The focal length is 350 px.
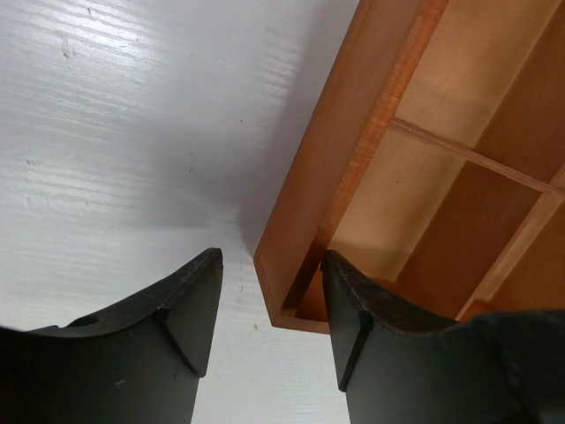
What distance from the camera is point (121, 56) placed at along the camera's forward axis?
128mm

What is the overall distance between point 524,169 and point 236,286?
0.147 m

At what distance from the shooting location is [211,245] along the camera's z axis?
0.563 ft

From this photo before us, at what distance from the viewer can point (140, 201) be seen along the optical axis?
0.154m

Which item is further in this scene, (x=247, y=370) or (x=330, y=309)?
(x=247, y=370)

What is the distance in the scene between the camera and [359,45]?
12.8cm

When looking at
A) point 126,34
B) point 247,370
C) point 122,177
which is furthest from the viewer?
point 247,370

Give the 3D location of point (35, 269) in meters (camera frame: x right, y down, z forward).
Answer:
(-0.113, 0.024, 0.155)

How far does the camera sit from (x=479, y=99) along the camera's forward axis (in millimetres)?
161

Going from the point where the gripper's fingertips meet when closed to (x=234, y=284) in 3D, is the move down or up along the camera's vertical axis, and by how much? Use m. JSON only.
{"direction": "down", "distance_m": 0.020}

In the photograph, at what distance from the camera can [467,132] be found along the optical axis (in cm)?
16.7

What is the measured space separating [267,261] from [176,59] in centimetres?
9.2

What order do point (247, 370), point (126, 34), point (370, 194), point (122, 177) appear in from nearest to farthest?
point (126, 34), point (122, 177), point (370, 194), point (247, 370)

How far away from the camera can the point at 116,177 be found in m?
0.147

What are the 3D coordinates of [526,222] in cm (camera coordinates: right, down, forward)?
(10.1, 0.2, 14.2)

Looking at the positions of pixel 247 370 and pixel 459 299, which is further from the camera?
pixel 247 370

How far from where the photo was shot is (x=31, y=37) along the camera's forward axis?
11.9 centimetres

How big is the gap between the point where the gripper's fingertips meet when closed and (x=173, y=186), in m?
0.053

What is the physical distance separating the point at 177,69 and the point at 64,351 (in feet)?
0.384

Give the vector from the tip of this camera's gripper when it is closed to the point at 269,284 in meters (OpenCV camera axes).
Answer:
(-0.001, 0.013, 0.000)

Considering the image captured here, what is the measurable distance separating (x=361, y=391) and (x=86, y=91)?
0.139 meters

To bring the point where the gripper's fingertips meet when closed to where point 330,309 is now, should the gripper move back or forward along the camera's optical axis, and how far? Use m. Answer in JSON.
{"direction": "back", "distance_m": 0.021}

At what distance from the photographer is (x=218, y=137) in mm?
150

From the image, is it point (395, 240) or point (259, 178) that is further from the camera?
point (395, 240)

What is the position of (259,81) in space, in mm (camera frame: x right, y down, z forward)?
(-10, -56, 144)

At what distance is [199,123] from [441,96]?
109mm

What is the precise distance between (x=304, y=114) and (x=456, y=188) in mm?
88
